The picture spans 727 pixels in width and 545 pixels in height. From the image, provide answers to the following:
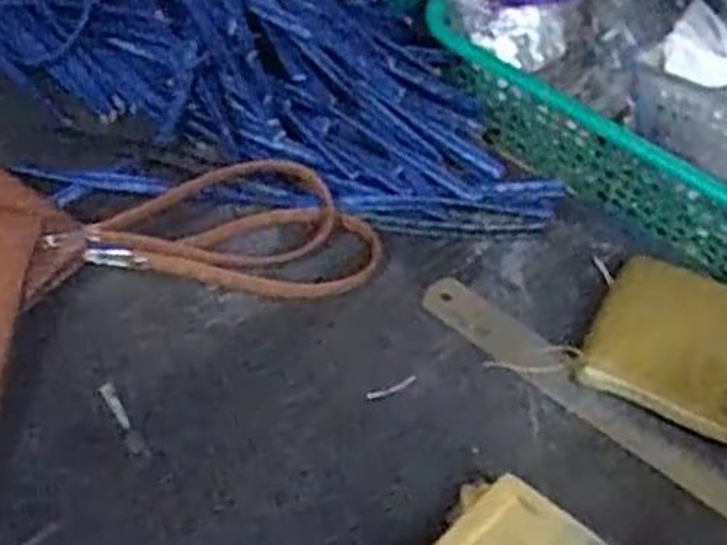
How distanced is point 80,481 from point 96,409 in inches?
1.51

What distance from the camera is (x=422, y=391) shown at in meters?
0.513

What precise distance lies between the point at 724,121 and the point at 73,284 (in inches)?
14.69

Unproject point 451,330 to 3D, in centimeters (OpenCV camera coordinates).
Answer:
(4.9, 3.2, 54.2)

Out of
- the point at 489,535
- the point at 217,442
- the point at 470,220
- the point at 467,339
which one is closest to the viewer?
the point at 489,535

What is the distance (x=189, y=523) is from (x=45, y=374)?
105 mm

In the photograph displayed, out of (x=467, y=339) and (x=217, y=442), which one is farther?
(x=467, y=339)

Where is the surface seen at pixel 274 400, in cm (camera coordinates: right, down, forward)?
(-4.7, 6.6, 50.2)

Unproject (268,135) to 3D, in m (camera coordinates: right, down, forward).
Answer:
(-0.061, -0.087, 0.603)

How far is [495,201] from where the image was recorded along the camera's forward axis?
2.009 ft

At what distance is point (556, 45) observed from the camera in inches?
26.63

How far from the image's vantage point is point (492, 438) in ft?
1.638

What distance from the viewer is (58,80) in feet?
2.105

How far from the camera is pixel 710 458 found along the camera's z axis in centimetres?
50.3

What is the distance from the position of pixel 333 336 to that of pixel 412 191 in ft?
0.402

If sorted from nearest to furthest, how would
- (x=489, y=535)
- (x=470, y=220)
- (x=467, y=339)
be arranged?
(x=489, y=535) → (x=467, y=339) → (x=470, y=220)

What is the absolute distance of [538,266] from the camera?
1.914ft

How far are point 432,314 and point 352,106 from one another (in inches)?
6.01

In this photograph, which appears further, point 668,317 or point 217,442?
point 668,317

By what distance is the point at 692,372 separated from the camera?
51.7 cm

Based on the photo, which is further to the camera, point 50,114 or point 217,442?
point 50,114

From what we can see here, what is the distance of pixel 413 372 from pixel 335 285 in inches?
2.80

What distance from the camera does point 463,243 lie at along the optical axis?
0.588 m
